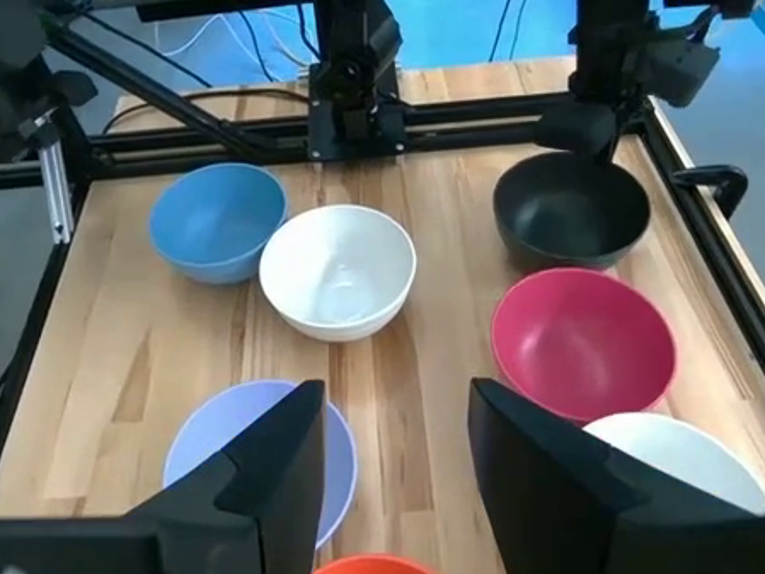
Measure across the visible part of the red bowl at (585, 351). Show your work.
True size: about 15.3 cm
Edge pixels: (499, 303), (668, 388)
Apparent size = sqrt((668 - 499)^2 + (388 - 303)^2) = 189 px
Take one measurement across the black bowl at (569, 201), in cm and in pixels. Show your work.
True size: about 15.1 cm
Edge pixels: (496, 213), (649, 209)
Apparent size = sqrt((649 - 496)^2 + (213 - 209)^2) = 153 px
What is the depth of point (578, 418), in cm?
45.8
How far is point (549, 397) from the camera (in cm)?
50.5
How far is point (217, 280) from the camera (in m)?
0.577
